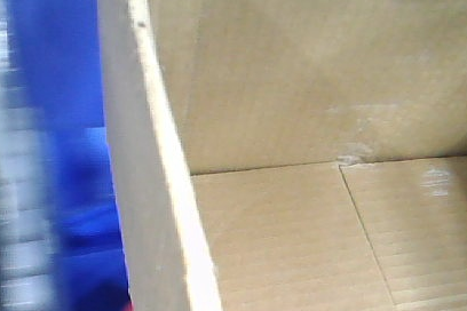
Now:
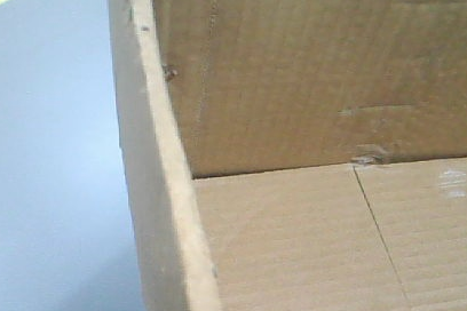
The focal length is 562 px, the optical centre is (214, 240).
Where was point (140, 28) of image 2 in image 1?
[136, 24]
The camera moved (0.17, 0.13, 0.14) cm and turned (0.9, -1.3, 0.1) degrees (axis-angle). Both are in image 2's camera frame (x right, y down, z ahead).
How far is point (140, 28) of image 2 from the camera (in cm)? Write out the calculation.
In image 1: (136, 24)
Lens distortion: small
Corrected for the turn = (136, 24) rotated by (-0.9, 1.3, -0.1) degrees = (149, 35)
Parallax in x = 149 - 140 = 9 px, too small to triangulate
Depth ~ 14.2 cm
